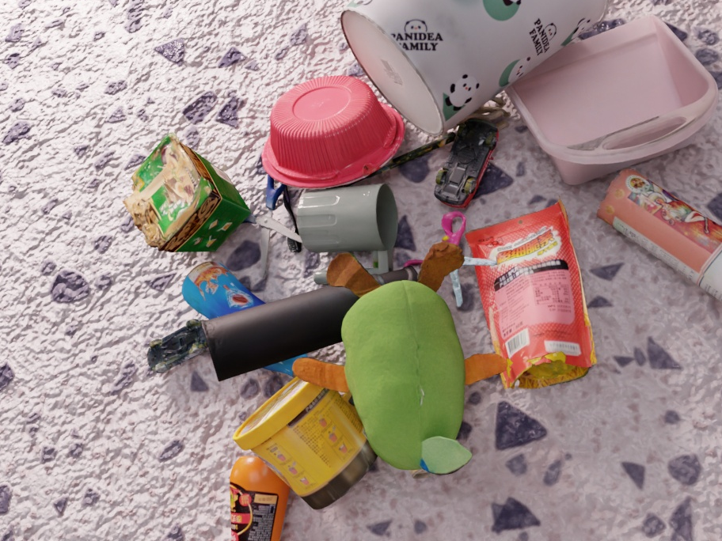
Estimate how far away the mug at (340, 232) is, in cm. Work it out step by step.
Endpoints: (297, 228), (398, 228)
Physical size ≈ 12.4 cm
Size in the image = 398 - 297 = 101 px
Focal length ≈ 730 px
Depth = focal length · physical size / size in the image = 730 · 12.4 / 101 = 89.6 cm
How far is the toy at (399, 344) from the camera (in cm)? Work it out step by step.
Endpoints: (437, 242), (437, 475)
Physical size ≈ 24.0 cm
Size in the image = 475 - 242 = 233 px
Depth = focal length · physical size / size in the image = 730 · 24.0 / 233 = 75.2 cm
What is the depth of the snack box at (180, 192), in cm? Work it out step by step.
Endpoints: (137, 168), (224, 241)
Physical size ≈ 14.4 cm
Size in the image = √((224 - 137)² + (241 - 168)²) = 114 px
Depth = focal length · physical size / size in the image = 730 · 14.4 / 114 = 92.2 cm
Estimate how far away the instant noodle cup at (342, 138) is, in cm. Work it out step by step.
Endpoints: (269, 132), (404, 131)
Physical size ≈ 17.4 cm
Size in the image = √((404 - 269)² + (132 - 131)²) = 135 px
Depth = focal length · physical size / size in the image = 730 · 17.4 / 135 = 94.1 cm
